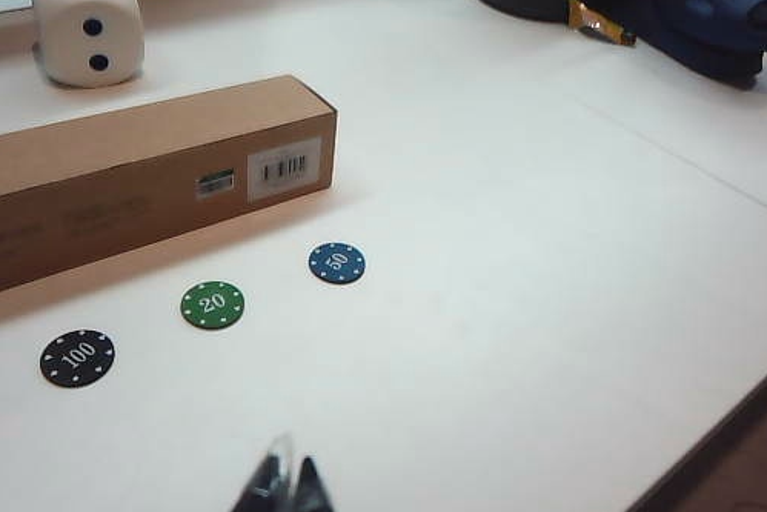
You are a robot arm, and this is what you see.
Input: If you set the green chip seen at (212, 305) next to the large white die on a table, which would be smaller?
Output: The green chip.
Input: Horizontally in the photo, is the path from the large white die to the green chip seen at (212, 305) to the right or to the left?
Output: Right.
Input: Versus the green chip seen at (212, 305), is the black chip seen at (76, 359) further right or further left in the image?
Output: Left.
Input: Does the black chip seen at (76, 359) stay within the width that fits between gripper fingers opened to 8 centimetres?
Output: Yes.
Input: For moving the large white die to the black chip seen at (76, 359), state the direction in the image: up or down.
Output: Down.
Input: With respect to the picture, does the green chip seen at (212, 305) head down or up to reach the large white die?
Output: Up.
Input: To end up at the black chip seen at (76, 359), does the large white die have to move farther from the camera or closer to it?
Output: Closer.
